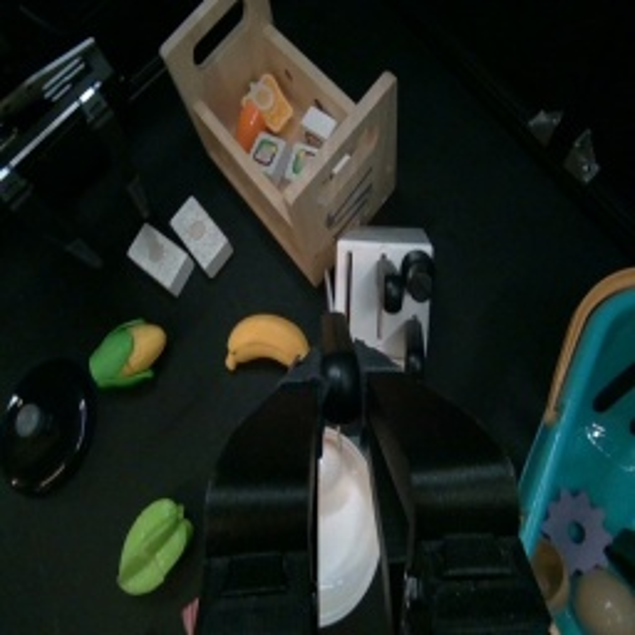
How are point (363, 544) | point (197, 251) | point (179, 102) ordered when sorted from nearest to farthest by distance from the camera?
point (363, 544) → point (197, 251) → point (179, 102)

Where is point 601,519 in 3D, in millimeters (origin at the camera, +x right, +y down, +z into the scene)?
(225, 119, 305)

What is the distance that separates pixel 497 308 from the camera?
14.76 inches

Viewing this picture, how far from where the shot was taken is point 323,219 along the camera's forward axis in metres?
0.360

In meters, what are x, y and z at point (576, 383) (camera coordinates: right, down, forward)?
(0.160, 0.030, 0.238)

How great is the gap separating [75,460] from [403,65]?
51.2cm

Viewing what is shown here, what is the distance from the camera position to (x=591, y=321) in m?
0.249

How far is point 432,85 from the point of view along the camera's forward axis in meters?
0.469

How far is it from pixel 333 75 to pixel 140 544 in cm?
45.8

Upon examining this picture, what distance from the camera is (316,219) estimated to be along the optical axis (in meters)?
0.352

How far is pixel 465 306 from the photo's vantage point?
1.253ft

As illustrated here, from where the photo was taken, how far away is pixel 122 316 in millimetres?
461

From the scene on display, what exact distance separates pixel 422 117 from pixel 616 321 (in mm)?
285

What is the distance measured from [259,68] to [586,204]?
37.2 cm

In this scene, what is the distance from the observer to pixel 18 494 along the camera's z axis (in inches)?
16.52

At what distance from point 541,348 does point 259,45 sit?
1.260 feet

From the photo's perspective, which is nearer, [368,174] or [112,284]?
[368,174]

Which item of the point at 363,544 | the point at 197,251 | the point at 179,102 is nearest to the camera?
the point at 363,544

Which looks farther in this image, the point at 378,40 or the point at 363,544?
the point at 378,40

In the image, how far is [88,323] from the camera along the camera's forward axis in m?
0.468

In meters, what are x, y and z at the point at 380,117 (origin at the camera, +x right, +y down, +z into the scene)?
(0.056, -0.132, 0.340)

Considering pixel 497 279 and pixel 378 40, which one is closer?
pixel 497 279

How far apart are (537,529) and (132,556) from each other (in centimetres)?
32.7
